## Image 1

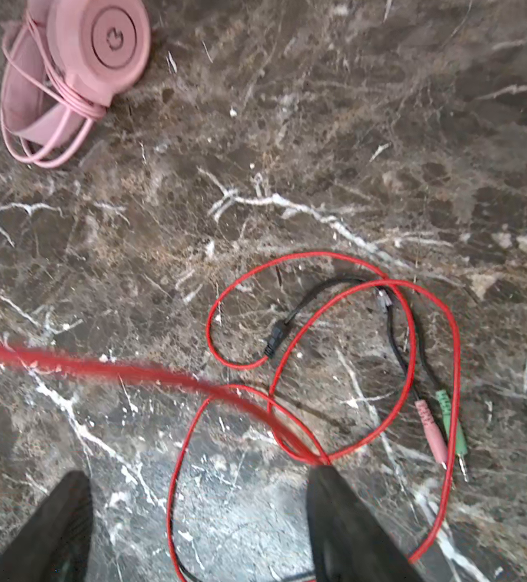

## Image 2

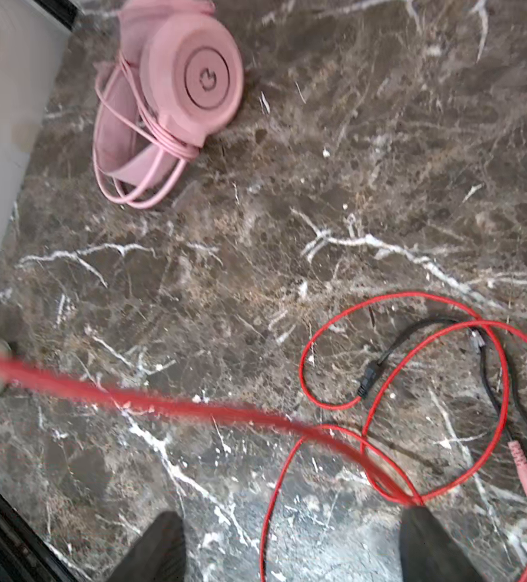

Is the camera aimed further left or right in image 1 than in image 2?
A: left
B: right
B
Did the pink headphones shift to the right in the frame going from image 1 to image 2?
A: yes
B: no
A
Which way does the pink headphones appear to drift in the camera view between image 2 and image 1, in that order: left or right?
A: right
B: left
B
